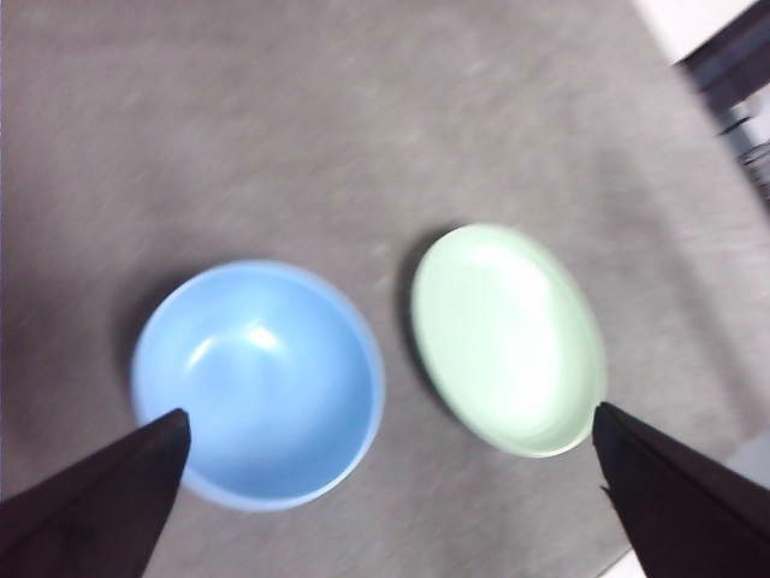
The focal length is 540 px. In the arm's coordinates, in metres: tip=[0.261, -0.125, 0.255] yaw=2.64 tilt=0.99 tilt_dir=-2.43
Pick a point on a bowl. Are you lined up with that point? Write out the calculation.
Bowl: pixel (259, 383)
Going straight down, the gripper lands at: (191, 539)
Error right in the image ≈ 0.023 m
Error up in the image ≈ 0.091 m
Image right, in the arm's axes = (cos(yaw), sin(yaw)) = (cos(2.64), sin(2.64)) = (-0.877, 0.481)
Image up, in the arm's axes = (-sin(yaw), cos(yaw)) = (-0.481, -0.877)
Move = error right * image right + error up * image up = 0.023 * (-0.877, 0.481) + 0.091 * (-0.481, -0.877) = (-0.064, -0.069) m
New position = tip + move = (0.261, -0.125) + (-0.064, -0.069) = (0.197, -0.194) m
Distance to move = sqrt((-0.064)^2 + (-0.069)^2) = 0.094 m
Lined up (within 0.02 m)? 0.094 >= 0.02, so no
